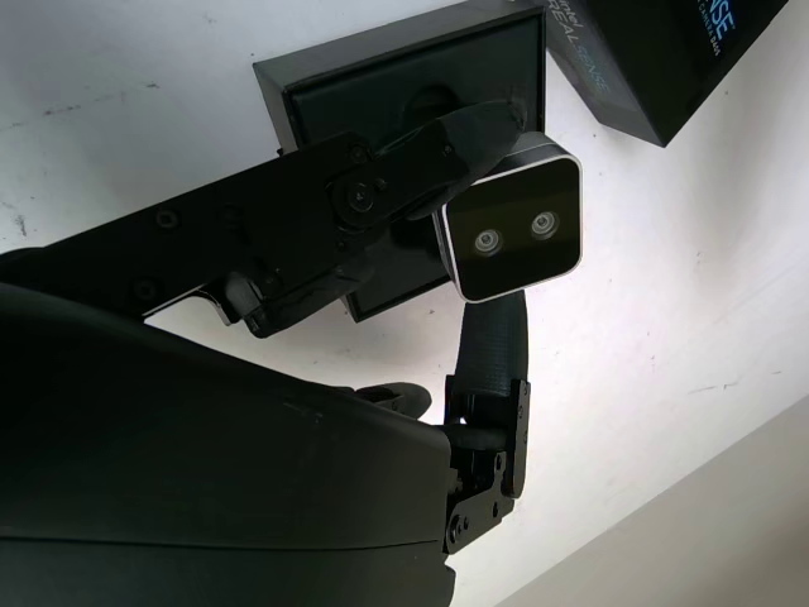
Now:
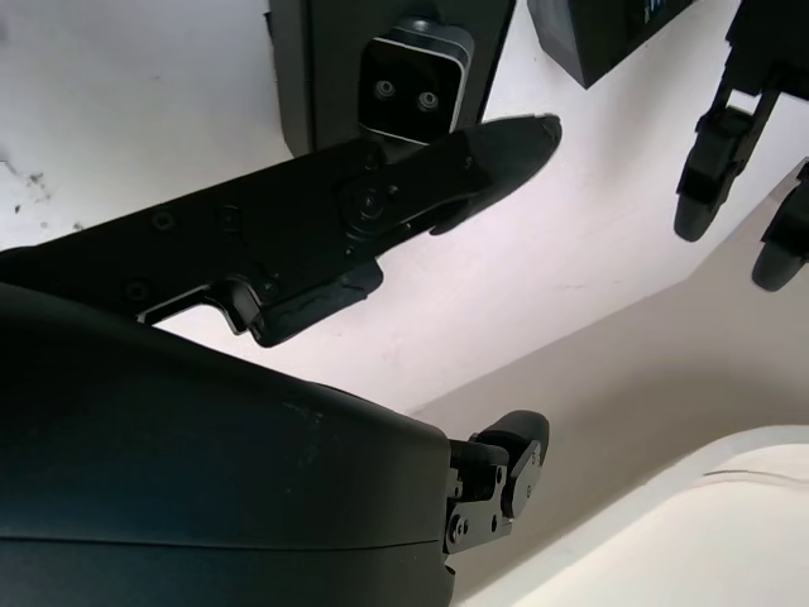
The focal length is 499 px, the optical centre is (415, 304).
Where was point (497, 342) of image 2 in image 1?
[639, 463]
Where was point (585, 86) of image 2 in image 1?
[663, 144]
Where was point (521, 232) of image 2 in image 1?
[633, 329]
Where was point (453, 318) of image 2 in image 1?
[576, 442]
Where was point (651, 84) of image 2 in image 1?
[746, 132]
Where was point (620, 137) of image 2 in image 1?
[725, 199]
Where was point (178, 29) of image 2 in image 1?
[197, 185]
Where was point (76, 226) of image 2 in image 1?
hidden
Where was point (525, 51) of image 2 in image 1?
[581, 130]
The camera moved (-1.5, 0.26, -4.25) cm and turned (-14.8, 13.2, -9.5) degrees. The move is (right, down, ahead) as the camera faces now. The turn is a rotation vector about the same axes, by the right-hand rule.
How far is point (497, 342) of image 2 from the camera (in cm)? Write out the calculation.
In image 1: (639, 463)
Lens distortion: small
With the camera's turn undone = (639, 463) rotated by (14.8, -13.2, 9.5) degrees = (489, 345)
Disparity in x = 489 − 497 = -8 px, too small to triangulate
Depth ≈ 64.5 cm
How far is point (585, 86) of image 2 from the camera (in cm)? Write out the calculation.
In image 1: (663, 144)
Lens distortion: small
With the camera's turn undone = (663, 144) rotated by (14.8, -13.2, 9.5) degrees = (584, 46)
Disparity in y = 46 − 86 = -40 px
Pixels from centre = 46 − 304 = -258 px
Depth = (focal length × move down − pixels from centre × move ahead) ÷ disparity = (499 × 0.26 − (-258) × (-4.25)) ÷ (-40) = (129.74 − 1096.5) ÷ (-40) = -966.76 ÷ (-40) = 24.2 cm
